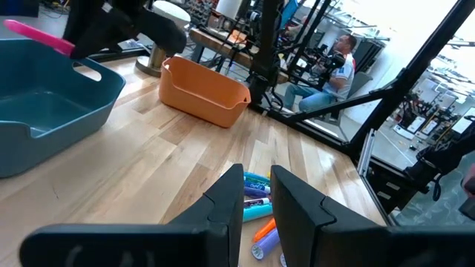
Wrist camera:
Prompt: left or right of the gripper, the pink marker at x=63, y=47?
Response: left

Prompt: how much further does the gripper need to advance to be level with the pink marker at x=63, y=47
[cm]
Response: approximately 19.6 centimeters

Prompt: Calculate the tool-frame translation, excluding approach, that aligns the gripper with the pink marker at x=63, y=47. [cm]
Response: left 21.4 centimeters, up 5.8 centimeters

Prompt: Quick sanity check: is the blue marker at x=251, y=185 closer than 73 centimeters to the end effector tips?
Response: yes

